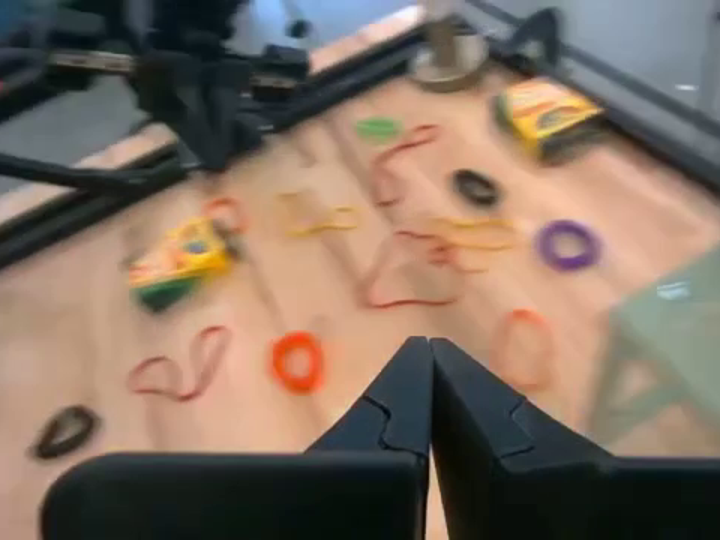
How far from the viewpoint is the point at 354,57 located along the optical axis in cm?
70.9

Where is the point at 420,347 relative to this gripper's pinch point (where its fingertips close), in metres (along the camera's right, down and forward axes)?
(-0.005, -0.003, -0.010)

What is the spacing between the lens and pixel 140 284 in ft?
1.65

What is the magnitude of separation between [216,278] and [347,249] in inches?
5.59

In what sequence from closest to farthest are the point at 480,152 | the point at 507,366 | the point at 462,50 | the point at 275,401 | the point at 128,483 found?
the point at 128,483
the point at 507,366
the point at 275,401
the point at 480,152
the point at 462,50

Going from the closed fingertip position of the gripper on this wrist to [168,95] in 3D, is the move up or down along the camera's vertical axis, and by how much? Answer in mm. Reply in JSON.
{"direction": "up", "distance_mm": 139}

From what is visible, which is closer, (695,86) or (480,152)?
(480,152)

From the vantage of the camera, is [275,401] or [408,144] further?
[408,144]

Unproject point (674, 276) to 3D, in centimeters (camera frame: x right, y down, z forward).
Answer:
(14.1, 0.3, 20.8)

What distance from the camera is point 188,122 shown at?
0.35 m

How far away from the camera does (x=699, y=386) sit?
0.18 metres

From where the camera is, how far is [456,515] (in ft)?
0.25

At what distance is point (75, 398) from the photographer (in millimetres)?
466

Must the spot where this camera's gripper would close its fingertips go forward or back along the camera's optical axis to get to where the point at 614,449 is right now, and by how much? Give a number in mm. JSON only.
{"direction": "forward", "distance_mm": 199}

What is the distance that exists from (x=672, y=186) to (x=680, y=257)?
0.278ft

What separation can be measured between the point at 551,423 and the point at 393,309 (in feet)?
1.19

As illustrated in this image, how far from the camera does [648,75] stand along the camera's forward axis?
1.84 metres

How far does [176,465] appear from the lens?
35 millimetres

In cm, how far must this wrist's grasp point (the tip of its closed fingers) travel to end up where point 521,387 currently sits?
27.3

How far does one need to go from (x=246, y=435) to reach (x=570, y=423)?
24.6 cm

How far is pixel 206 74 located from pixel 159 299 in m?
0.25

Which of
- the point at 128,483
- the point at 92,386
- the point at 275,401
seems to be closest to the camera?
the point at 128,483

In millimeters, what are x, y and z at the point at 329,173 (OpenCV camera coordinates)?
(-35, -114, 579)

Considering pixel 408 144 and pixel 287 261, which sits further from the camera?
pixel 408 144

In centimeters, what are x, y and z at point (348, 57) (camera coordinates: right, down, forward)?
(-1.5, -31.1, 71.4)

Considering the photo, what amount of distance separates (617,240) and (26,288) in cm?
64.9

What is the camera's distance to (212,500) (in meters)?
0.04
